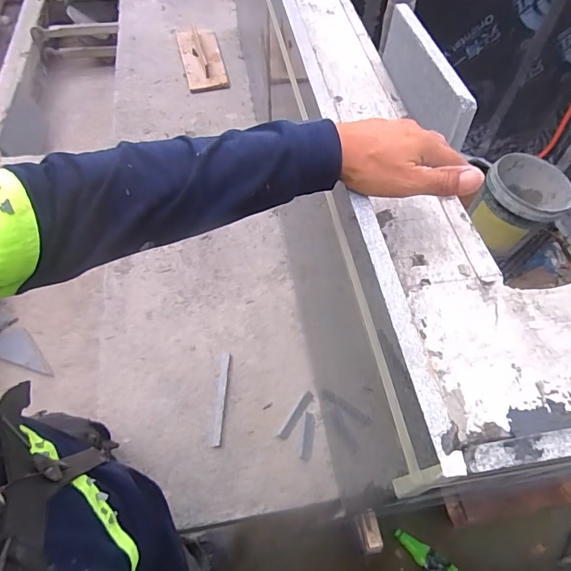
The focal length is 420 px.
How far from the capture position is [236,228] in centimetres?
104.3

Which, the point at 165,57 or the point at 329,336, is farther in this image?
the point at 165,57

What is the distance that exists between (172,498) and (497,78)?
5.966 feet

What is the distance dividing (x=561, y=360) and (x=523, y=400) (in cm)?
6.6

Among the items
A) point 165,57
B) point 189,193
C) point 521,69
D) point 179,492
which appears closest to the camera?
point 189,193

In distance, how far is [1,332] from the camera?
164.6 centimetres

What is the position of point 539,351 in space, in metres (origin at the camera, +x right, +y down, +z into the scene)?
(0.262, 0.068, 0.432)

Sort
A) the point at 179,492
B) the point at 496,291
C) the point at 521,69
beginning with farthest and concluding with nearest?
1. the point at 521,69
2. the point at 179,492
3. the point at 496,291

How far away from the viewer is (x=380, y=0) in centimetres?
132.2

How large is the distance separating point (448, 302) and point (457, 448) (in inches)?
8.47

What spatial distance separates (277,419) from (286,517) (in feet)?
1.944

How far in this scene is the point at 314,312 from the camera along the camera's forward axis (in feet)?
2.996

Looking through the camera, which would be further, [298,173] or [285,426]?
[285,426]

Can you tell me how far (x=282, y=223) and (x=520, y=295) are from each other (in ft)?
2.173

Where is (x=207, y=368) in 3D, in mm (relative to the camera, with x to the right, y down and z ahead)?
(-155, 165, 829)

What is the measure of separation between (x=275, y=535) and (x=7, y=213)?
1.183 meters

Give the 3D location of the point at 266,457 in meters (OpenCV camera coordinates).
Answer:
(-0.035, 0.310, 0.750)

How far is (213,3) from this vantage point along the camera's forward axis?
5.256 ft

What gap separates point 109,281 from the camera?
932mm

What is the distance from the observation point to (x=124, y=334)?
868 millimetres

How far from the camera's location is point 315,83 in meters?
0.487

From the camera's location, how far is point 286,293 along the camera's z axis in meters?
0.933

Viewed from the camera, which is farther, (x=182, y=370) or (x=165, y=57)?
(x=165, y=57)
